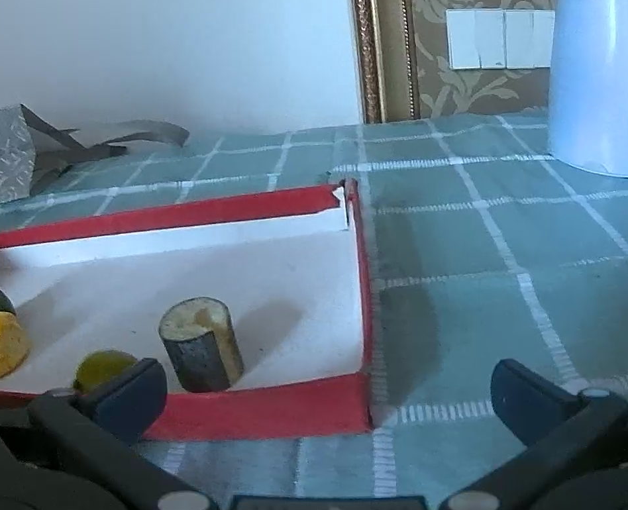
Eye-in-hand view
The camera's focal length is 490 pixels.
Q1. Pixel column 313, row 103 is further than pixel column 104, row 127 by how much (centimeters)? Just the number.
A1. 16.3

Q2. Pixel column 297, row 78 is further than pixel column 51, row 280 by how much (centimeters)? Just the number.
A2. 42.5

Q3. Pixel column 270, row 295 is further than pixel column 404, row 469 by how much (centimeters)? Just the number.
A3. 11.6

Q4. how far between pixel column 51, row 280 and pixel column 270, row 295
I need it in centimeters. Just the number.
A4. 18.6

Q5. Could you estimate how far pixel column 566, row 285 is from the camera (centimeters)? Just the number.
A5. 27.1

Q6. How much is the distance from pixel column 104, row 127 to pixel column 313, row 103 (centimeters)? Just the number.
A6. 34.1

